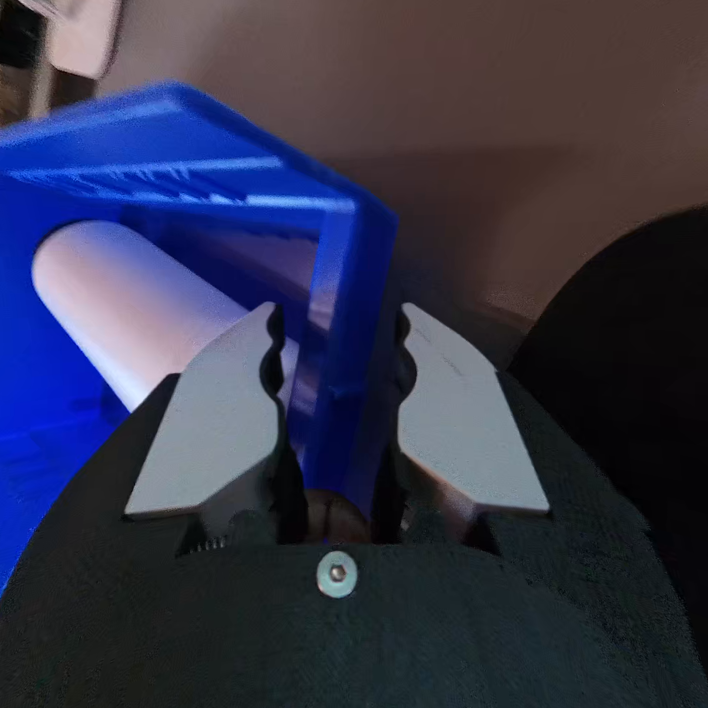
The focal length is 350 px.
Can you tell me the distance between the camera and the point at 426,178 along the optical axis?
0.474ft

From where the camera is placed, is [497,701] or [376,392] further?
[376,392]

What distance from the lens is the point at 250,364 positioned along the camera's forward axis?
95 mm

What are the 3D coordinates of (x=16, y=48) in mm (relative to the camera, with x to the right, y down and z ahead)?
(-1212, -1100, 1141)

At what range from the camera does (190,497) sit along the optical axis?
0.064 metres

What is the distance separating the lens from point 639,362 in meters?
0.099

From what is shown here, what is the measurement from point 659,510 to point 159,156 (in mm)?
179

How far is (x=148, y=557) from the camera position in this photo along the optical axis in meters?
0.056

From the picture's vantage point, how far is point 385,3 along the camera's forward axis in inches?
5.88

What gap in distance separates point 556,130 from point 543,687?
146mm

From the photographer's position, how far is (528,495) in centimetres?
6.6

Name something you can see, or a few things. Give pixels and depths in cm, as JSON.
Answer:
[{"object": "dark rounded mass", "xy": [669, 367], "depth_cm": 9.5}, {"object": "blue bin", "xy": [14, 322], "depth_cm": 24.9}, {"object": "white bottle", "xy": [127, 308], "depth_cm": 15.7}]

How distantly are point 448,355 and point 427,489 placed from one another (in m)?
0.041

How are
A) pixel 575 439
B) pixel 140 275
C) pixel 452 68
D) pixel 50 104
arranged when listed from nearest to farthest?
pixel 575 439, pixel 452 68, pixel 140 275, pixel 50 104

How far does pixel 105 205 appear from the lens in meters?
0.261

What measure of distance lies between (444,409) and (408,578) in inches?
1.53

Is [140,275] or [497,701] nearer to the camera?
[497,701]

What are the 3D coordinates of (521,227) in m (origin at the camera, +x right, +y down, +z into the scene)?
(0.060, -0.047, 0.127)
